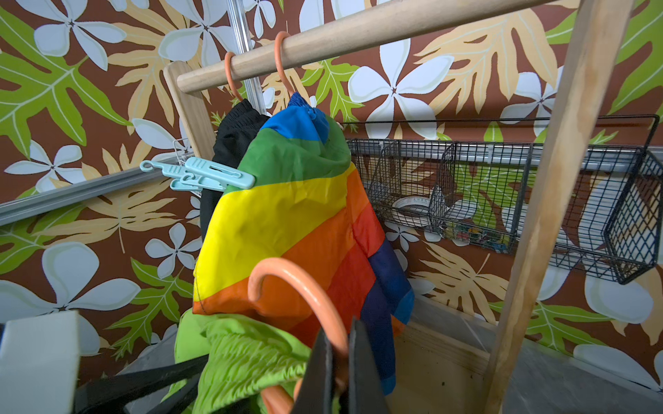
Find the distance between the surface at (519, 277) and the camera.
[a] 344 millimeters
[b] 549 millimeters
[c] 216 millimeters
[c] 216 millimeters
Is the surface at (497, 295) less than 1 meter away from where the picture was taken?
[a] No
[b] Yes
[b] Yes
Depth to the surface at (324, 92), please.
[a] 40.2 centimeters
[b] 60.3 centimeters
[b] 60.3 centimeters
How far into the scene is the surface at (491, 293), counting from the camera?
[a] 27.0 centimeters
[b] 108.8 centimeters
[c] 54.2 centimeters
[c] 54.2 centimeters
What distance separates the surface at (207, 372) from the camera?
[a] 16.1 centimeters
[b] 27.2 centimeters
[a] 16.1 centimeters
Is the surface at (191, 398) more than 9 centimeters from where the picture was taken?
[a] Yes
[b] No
[a] Yes
